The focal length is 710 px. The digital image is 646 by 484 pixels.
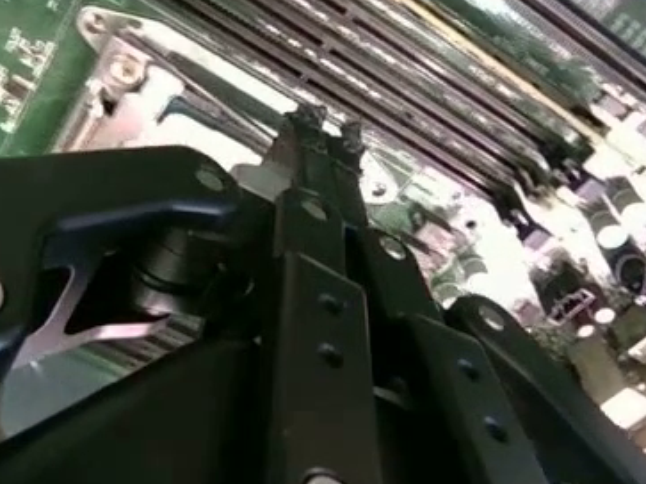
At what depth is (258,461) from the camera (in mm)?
67

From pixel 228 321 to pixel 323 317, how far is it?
1.9cm

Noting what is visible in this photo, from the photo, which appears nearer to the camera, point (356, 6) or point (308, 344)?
point (308, 344)

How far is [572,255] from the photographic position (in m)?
0.233

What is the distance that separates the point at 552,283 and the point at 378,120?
86mm

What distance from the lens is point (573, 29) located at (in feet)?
0.581

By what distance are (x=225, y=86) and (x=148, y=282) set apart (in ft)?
0.318

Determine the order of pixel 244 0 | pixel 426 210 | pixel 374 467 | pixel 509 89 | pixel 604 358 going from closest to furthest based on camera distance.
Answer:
pixel 374 467 → pixel 244 0 → pixel 509 89 → pixel 426 210 → pixel 604 358

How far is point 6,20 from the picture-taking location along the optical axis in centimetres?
17.7

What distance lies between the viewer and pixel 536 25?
17.9cm

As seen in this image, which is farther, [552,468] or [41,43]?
[41,43]

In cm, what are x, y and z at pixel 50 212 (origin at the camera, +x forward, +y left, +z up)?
(8.6, 3.4, 0.4)

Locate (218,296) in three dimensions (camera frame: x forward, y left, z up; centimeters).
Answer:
(10.9, 1.6, -0.8)

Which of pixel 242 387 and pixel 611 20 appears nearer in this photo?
pixel 242 387

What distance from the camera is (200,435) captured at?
0.240 feet

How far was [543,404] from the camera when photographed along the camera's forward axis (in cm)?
10.6

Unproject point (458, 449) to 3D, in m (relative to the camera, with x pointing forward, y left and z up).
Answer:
(0.080, -0.015, -0.023)

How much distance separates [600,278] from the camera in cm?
23.9

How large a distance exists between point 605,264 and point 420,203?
0.066 meters

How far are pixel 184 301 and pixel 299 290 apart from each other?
0.080 ft

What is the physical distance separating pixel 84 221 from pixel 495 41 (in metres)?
0.135

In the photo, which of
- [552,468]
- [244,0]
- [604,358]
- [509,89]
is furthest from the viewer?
[604,358]

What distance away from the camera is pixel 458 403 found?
0.086 meters
